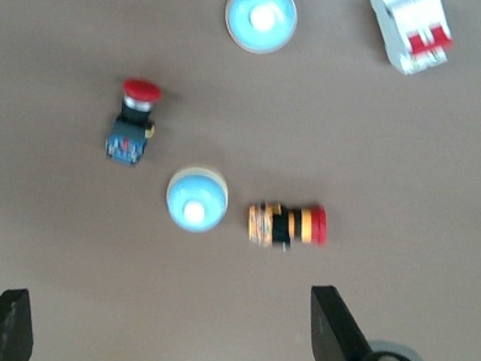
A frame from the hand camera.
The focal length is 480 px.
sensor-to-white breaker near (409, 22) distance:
373 millimeters
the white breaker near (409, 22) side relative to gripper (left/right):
Right
